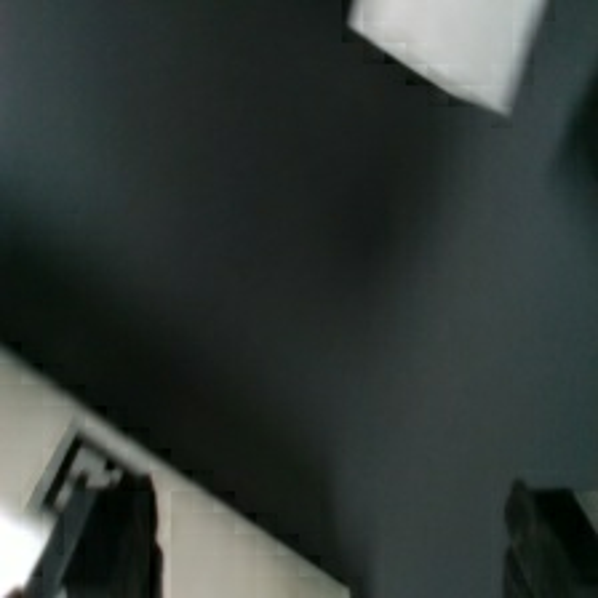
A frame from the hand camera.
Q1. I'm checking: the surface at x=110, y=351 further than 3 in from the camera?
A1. Yes

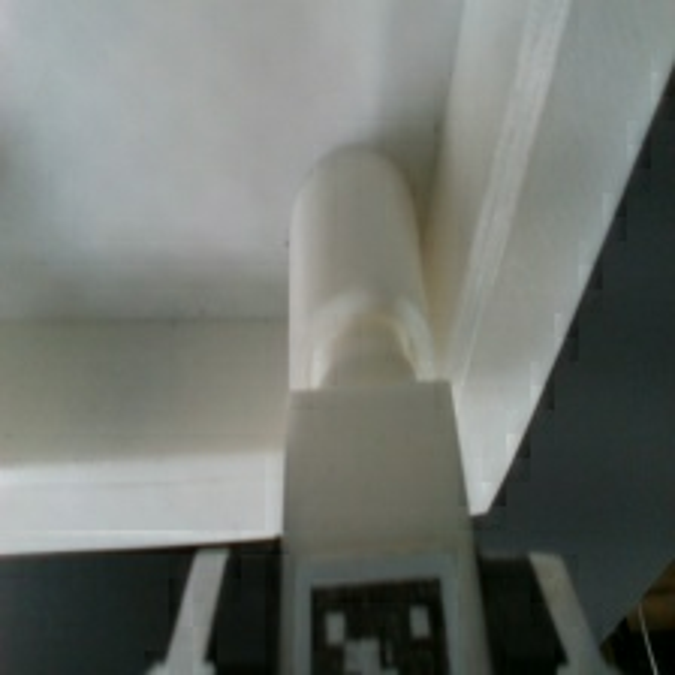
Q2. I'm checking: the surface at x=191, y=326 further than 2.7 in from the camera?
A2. Yes

